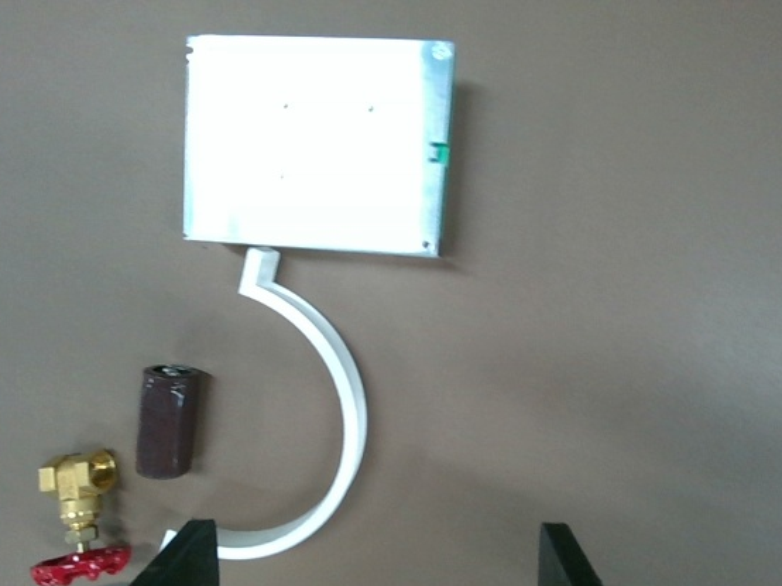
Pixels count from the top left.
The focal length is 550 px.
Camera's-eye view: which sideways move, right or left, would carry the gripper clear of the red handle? right
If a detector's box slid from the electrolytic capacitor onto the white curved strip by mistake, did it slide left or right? right
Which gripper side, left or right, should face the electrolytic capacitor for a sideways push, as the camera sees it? left
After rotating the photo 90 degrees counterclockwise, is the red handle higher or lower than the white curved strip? lower
